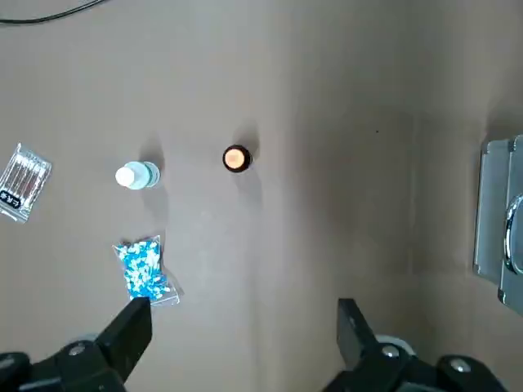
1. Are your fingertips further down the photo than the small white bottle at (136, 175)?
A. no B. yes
B
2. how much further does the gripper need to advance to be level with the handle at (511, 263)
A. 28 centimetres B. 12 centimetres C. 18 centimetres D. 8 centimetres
A
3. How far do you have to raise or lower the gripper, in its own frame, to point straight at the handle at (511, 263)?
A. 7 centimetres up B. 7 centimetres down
B
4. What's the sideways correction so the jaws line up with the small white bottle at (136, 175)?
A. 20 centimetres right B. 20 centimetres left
B
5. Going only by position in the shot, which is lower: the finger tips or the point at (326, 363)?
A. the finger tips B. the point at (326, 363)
B
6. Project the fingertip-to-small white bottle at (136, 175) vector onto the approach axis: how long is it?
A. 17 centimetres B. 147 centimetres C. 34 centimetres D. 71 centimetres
C
